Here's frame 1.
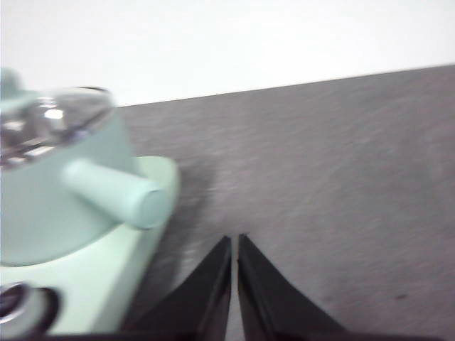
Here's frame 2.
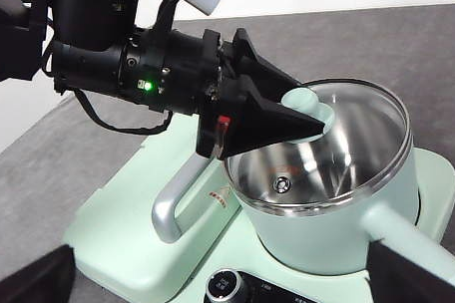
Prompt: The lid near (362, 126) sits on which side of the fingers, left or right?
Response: Right.

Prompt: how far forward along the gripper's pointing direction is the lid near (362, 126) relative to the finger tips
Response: About 10.4 inches.

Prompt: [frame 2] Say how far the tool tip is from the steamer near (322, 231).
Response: About 9.2 inches.

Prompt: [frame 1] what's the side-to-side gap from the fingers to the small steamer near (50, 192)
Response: Left: 5.2 inches.

